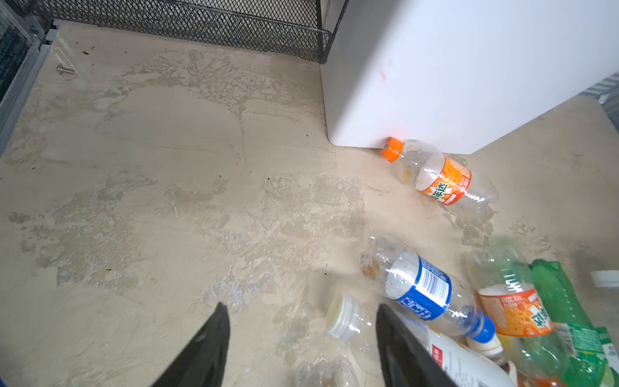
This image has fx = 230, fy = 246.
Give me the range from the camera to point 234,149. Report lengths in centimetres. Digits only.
31.2
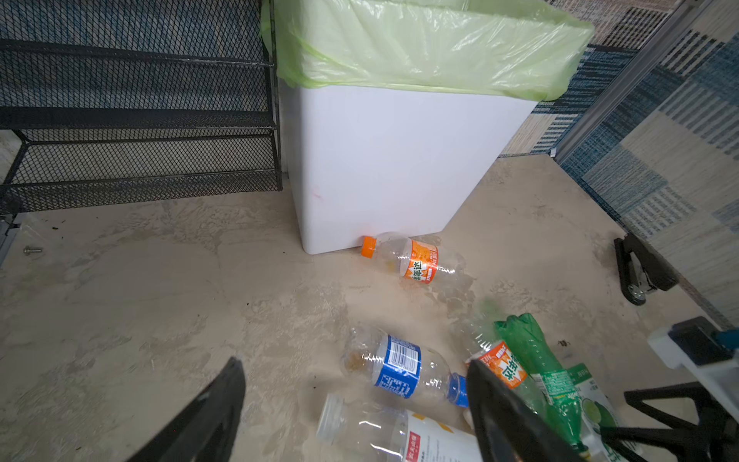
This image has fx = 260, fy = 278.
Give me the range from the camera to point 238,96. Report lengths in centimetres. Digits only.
39.1
